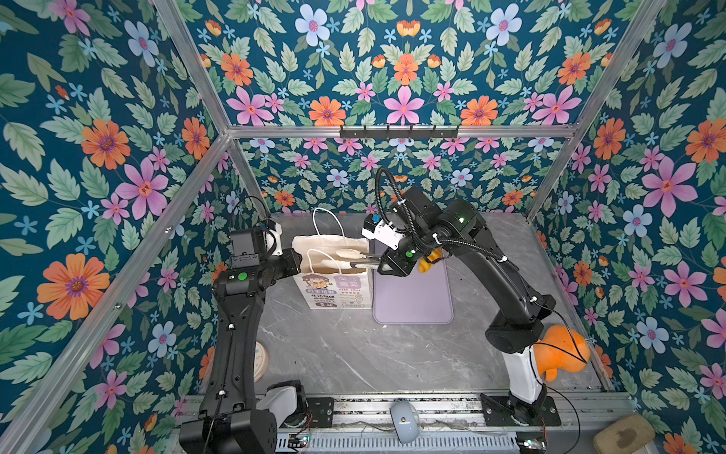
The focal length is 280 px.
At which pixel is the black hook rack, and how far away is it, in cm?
(345, 133), 93.2 cm
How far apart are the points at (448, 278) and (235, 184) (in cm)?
87.5
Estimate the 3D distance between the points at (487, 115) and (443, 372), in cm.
83.2
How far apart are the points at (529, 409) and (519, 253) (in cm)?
60.4
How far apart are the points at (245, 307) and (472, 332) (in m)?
0.705
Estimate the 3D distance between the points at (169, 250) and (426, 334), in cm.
78.0
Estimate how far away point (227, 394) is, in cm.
39.3
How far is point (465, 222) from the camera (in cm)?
46.6
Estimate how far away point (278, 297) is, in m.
0.988
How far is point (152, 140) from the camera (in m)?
0.678
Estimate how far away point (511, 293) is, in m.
0.473
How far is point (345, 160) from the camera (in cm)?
105.7
